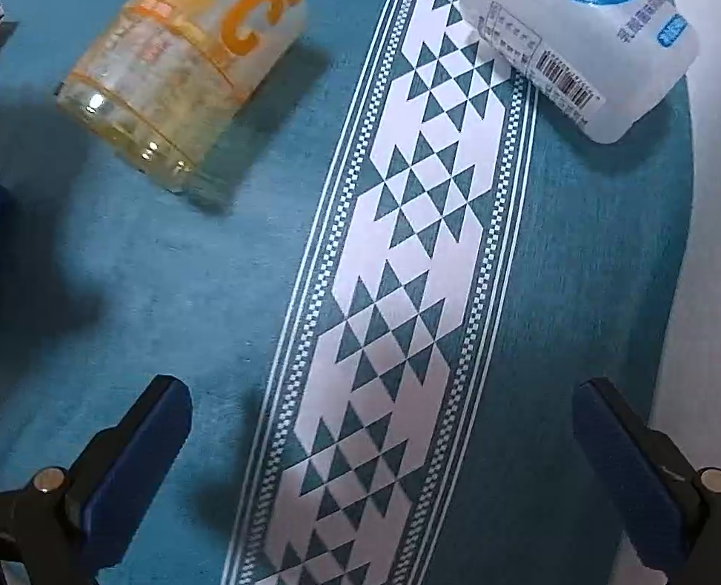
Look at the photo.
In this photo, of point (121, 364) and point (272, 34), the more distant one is point (121, 364).
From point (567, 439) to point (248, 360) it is five inches.
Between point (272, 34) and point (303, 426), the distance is five inches.
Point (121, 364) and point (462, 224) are five inches apart.
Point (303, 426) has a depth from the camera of six inches.
